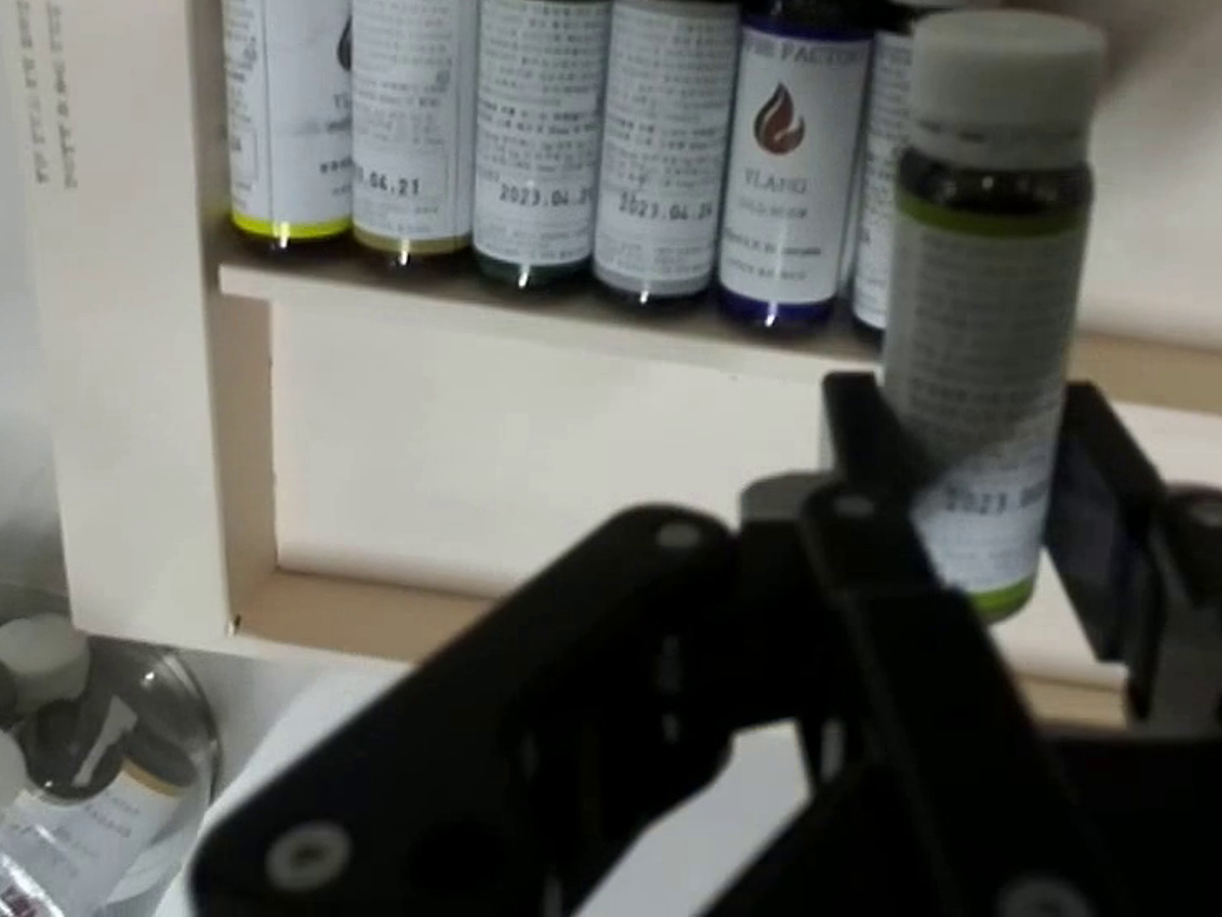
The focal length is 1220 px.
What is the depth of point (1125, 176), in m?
0.240
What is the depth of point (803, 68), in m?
0.214
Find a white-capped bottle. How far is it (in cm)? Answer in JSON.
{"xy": [995, 181], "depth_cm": 15.0}
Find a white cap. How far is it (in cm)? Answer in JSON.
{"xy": [1002, 60], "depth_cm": 14.7}
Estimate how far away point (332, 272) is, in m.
0.238
